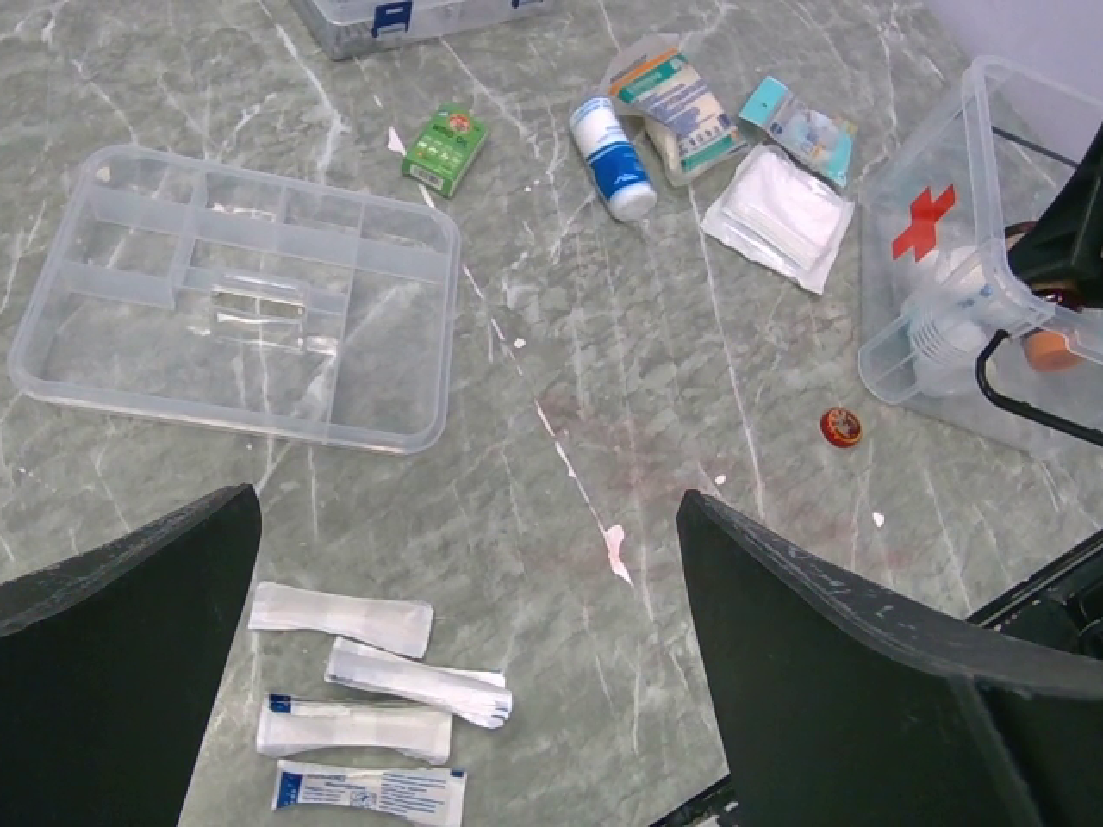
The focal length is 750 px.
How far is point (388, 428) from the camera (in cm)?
39.8
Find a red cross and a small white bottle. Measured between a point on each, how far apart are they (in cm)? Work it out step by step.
Red cross: at (916, 240), depth ≈ 49.9 cm
Small white bottle: at (602, 142), depth ≈ 49.6 cm
Difference across the image ≈ 22.2 cm
Depth difference = 49.9 - 49.6 = 0.3 cm
Distance = √(difference across the image² + depth difference²) = √(22.2² + 0.3²) = 22.2 cm
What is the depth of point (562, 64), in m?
0.562
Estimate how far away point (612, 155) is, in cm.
49.1
